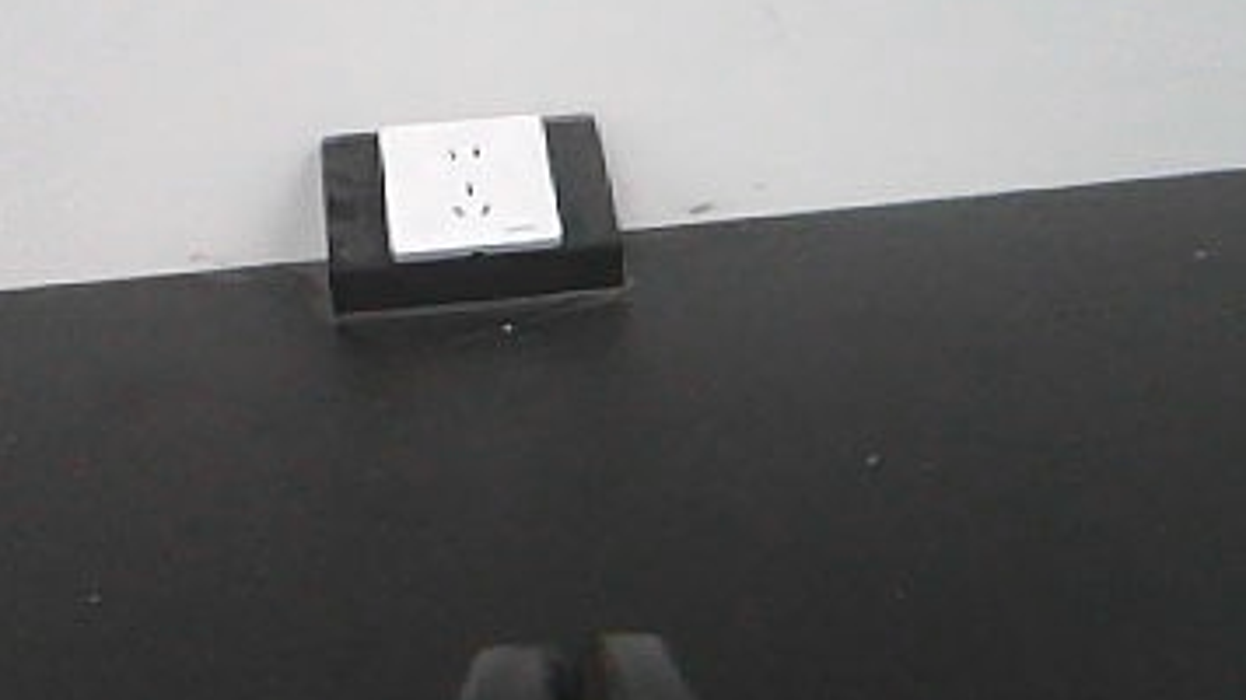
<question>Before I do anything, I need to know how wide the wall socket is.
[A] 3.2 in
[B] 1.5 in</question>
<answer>[A] 3.2 in</answer>
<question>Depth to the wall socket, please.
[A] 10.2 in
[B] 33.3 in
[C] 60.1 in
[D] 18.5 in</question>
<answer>[B] 33.3 in</answer>
